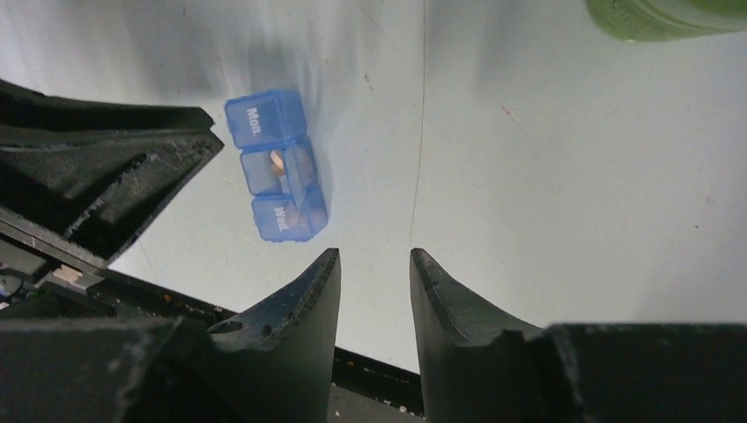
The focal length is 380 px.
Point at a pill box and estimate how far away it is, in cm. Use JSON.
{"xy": [265, 118], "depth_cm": 20.4}
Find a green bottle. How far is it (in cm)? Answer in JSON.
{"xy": [633, 19], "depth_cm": 14.1}
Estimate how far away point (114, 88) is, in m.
0.275
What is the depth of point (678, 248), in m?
0.166
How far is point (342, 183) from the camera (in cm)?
22.5
